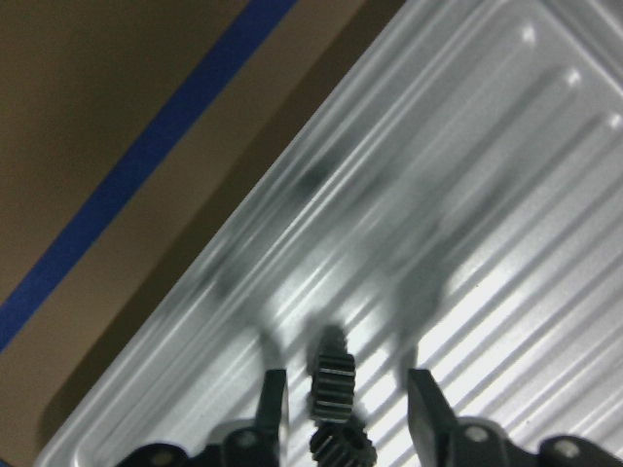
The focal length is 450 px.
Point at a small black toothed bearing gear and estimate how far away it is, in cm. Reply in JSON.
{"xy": [341, 445], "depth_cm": 14.6}
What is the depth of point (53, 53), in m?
0.133
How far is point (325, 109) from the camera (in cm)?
13.4
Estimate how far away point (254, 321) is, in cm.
15.2
